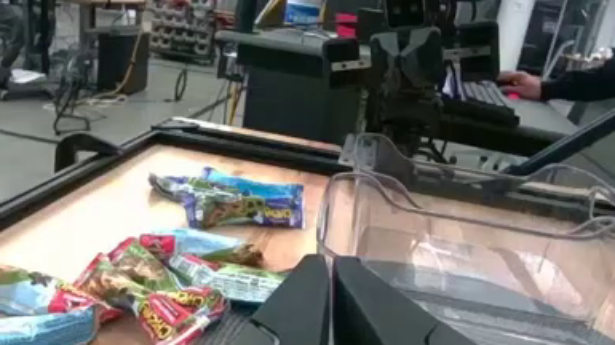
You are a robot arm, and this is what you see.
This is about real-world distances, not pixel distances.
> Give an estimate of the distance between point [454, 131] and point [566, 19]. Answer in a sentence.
The segment joining point [454, 131] and point [566, 19] has a length of 134.5 inches.
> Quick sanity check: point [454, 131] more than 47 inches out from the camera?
No
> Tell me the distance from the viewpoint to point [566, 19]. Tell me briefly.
The distance from the camera to point [566, 19] is 142.7 inches.
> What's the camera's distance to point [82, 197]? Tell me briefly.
The range from the camera to point [82, 197] is 25.1 inches.
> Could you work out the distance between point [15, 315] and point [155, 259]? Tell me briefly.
Point [15, 315] and point [155, 259] sit about 5.1 inches from each other.
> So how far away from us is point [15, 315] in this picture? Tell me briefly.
From the lens, point [15, 315] is about 15.1 inches away.
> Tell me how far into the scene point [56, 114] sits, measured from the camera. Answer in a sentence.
From where the picture was taken, point [56, 114] is about 111.0 inches away.
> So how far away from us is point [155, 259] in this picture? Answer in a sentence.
The estimated depth of point [155, 259] from the camera is 19.0 inches.
